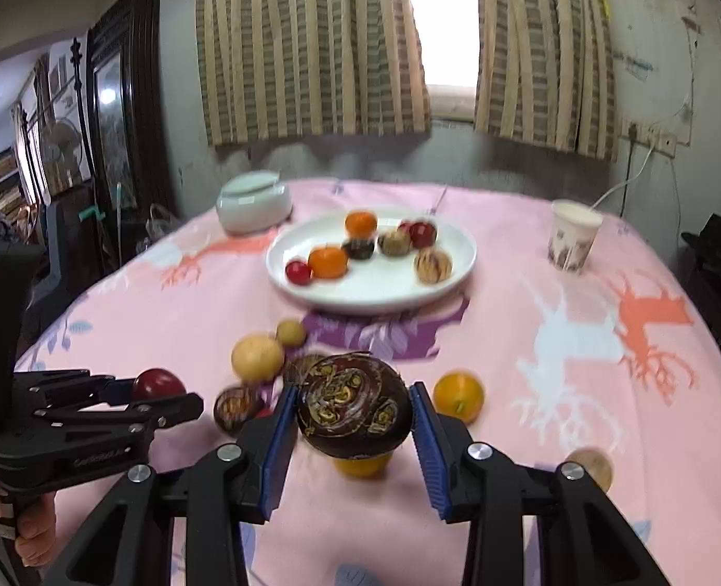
- how much farther the surface at (x=363, y=240) is than the surface at (x=385, y=444): 30.8 cm
- range the surface at (x=151, y=409) to the surface at (x=610, y=420): 32.0 cm
- farther one between the surface at (x=94, y=408) and the surface at (x=307, y=197): the surface at (x=307, y=197)
- the surface at (x=610, y=420) distance to camera: 18.3 cm
- farther from camera (the surface at (x=260, y=107) vs the surface at (x=151, y=409)): the surface at (x=260, y=107)
- 3D dist the surface at (x=260, y=107) to the surface at (x=94, y=408): 118.6 cm
